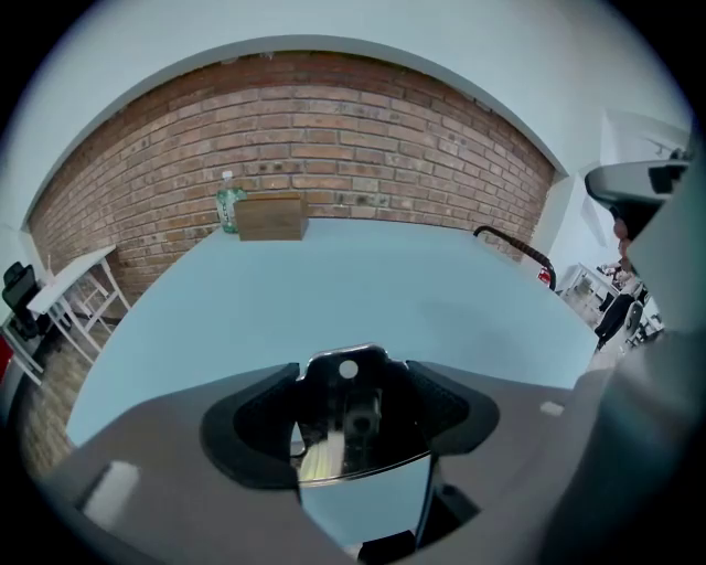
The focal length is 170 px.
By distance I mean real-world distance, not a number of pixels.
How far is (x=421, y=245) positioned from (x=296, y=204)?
1.347ft

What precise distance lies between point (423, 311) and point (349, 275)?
0.161 metres

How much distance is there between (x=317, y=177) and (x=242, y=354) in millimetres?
634

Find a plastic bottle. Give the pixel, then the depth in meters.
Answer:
(230,204), 0.411 meters

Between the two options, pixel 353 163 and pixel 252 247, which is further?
pixel 353 163

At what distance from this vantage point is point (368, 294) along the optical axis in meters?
0.301

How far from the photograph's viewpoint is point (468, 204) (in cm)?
72.9

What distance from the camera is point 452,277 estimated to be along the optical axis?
1.247 feet

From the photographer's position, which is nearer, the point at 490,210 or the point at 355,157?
the point at 355,157

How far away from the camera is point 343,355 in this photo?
94 millimetres

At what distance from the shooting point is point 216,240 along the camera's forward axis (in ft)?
1.444

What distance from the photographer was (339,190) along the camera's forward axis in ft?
2.023

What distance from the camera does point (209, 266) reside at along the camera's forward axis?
0.325 metres

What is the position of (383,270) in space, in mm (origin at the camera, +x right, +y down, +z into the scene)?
(71, -24, 371)

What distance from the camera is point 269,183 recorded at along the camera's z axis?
55.0cm

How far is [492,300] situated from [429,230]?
46.9 centimetres

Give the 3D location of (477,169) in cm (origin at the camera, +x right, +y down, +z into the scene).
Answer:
(62.8, -56.4, 62.1)

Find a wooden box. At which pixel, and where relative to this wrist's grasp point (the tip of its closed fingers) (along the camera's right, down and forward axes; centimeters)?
(269, 217), offset (-22.9, -22.5, 29.5)

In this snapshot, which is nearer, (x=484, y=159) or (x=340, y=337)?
(x=340, y=337)
